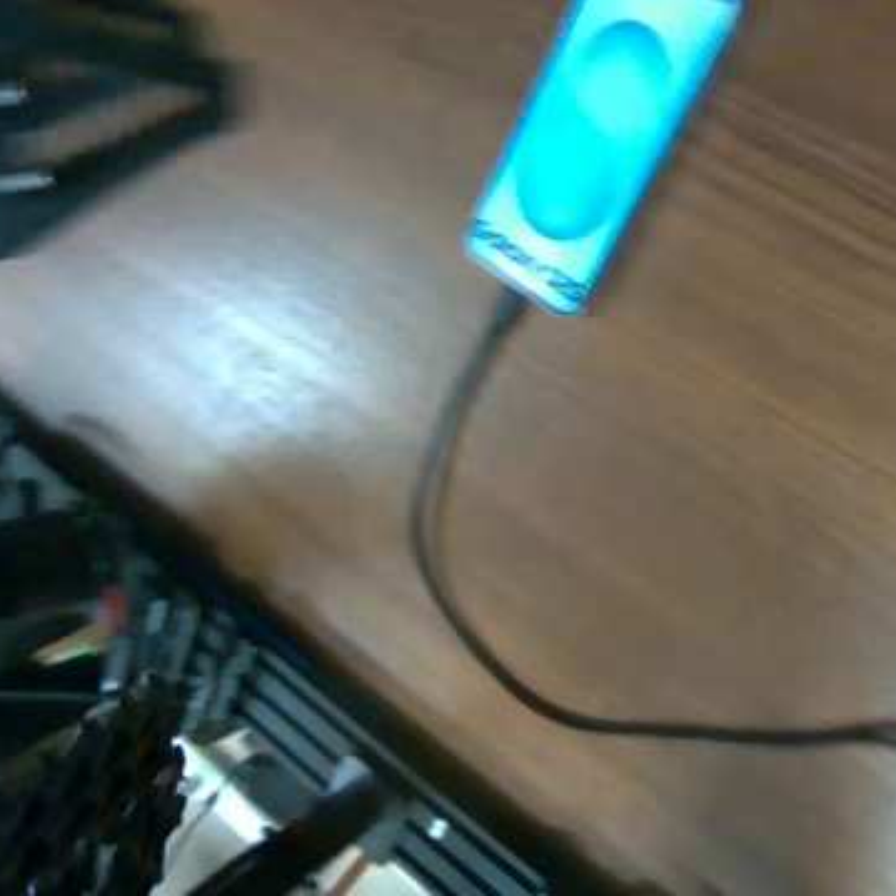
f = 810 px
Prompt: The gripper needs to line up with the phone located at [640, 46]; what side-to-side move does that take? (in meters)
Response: 0.027 right

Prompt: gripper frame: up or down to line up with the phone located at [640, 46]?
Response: up

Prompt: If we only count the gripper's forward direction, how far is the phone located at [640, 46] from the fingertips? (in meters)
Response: 0.304

